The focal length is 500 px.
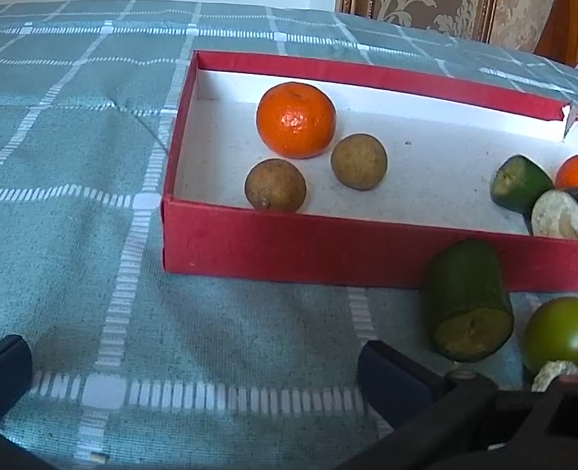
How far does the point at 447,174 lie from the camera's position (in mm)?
290

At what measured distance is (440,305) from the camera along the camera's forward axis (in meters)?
0.170

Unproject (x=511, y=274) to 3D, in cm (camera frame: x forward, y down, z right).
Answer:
(20.0, 1.7, 9.7)

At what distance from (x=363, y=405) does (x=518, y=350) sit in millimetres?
76

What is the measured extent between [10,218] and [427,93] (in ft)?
0.945

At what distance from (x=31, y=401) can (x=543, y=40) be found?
134.7 centimetres

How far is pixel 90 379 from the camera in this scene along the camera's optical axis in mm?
142

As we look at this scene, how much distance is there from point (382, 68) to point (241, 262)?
216mm

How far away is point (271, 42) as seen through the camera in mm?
480

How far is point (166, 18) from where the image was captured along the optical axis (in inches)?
20.35

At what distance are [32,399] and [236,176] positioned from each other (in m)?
0.153

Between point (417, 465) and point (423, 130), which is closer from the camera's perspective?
point (417, 465)

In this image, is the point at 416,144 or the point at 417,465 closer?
the point at 417,465

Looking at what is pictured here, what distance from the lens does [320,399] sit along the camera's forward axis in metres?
0.154

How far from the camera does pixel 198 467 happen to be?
0.418 feet

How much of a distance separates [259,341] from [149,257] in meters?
0.059

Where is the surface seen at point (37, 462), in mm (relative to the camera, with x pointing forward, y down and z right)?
(62, 35, -36)

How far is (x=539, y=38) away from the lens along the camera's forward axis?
1.134 m

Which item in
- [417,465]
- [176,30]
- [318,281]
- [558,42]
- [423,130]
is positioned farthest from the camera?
[558,42]

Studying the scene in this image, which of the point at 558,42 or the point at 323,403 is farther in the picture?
the point at 558,42

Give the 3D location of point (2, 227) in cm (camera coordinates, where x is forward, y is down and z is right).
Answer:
(19.3, -0.3, -12.6)

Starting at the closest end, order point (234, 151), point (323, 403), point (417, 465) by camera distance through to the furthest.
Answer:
point (417, 465), point (323, 403), point (234, 151)

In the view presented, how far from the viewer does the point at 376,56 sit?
1.609ft
